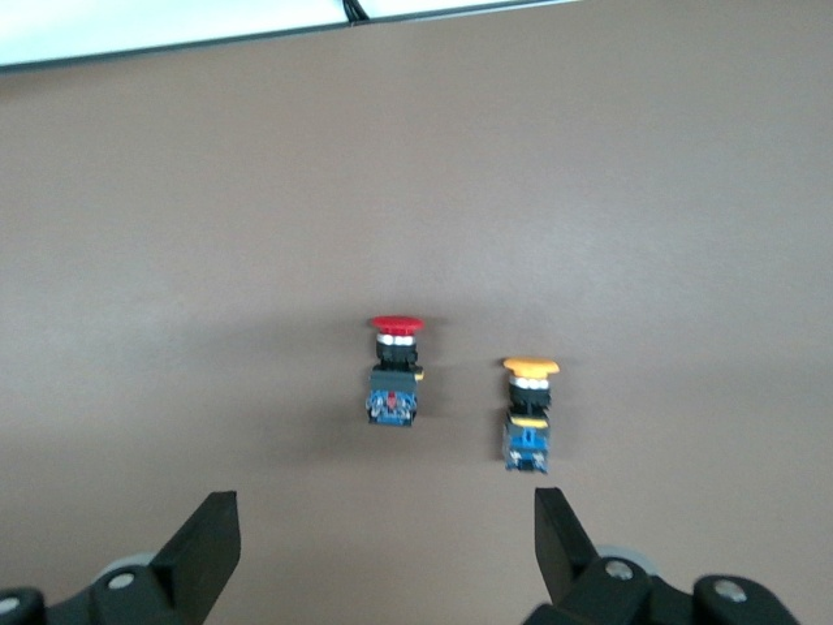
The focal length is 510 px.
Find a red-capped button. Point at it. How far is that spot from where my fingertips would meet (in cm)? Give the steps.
Where the fingertips would meet: pixel (386, 498), depth: about 16.4 cm
Red-capped button: pixel (397, 326), depth: about 36.0 cm
Forward = object depth - fingertip depth = 36.0 - 16.4 = 19.6 cm
Right of the fingertips: about -0.5 cm
Down from the fingertips: about -5.2 cm
Distance = sqrt(forward^2 + right^2 + down^2) = sqrt(19.6^2 + (-0.5)^2 + (-5.2)^2) = 20.3 cm
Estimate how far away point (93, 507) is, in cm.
41.9
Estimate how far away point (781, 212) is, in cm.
35.9
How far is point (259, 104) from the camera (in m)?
0.39
